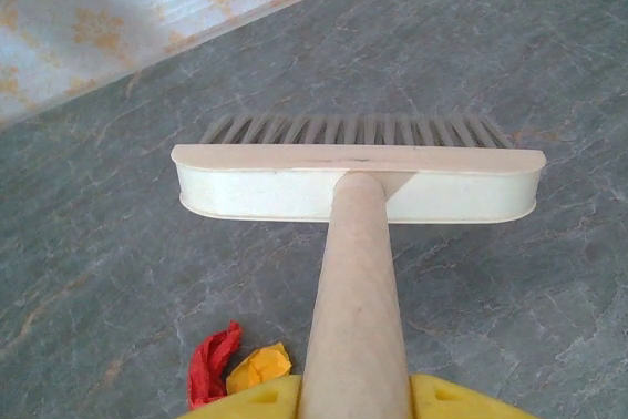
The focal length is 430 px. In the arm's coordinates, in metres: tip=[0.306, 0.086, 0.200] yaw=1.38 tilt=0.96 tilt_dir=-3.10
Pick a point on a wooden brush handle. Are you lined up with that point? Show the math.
Wooden brush handle: at (356, 394)
Spot straight below the gripper: (360, 397)
Gap right in the image ≈ 0.004 m
Gap up in the image ≈ -0.001 m
Image right, in the arm's axes = (cos(yaw), sin(yaw)) = (cos(1.38), sin(1.38)) = (0.190, 0.982)
Image up, in the arm's axes = (-sin(yaw), cos(yaw)) = (-0.982, 0.190)
Move = gap right · image right + gap up · image up = 0.004 · (0.190, 0.982) + (-0.001) · (-0.982, 0.190) = (0.002, 0.004) m
Target = tip + move = (0.306, 0.086) + (0.002, 0.004) = (0.308, 0.090) m
Distance to move = √(0.002² + 0.004²) = 0.004 m
Lined up (within 0.02 m)? 0.004 < 0.02, so yes
